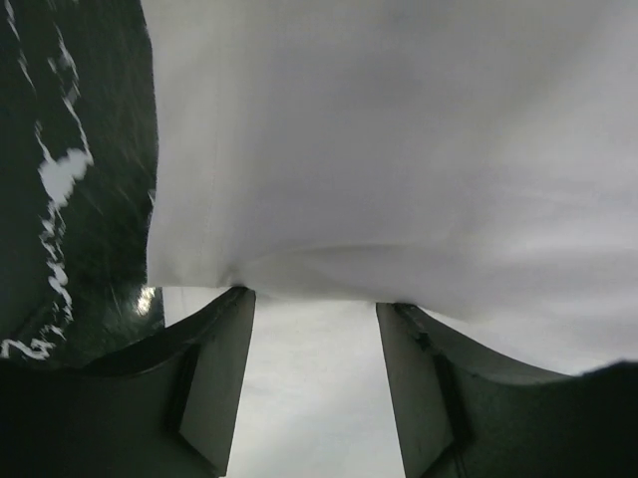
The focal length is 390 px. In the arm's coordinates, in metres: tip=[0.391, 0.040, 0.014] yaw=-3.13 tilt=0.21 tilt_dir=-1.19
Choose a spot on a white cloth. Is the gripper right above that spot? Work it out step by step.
White cloth: pixel (433, 154)
Where the gripper would land: (315, 292)
Gap right in the picture ~ 0.033 m
Gap up in the picture ~ 0.060 m
Picture right, in the arm's axes = (cos(yaw), sin(yaw)) = (cos(-3.13), sin(-3.13)) = (-1.000, -0.012)
Picture up, in the arm's axes = (-sin(yaw), cos(yaw)) = (0.012, -1.000)
Move = gap right * picture right + gap up * picture up = 0.033 * (-1.000, -0.012) + 0.060 * (0.012, -1.000) = (-0.032, -0.060) m
Goal = tip + move = (0.391, 0.040) + (-0.032, -0.060) = (0.359, -0.020) m
Length of the move = sqrt((-0.032)**2 + (-0.060)**2) = 0.068 m
Lined up (within 0.02 m)? 0.068 >= 0.02, so no
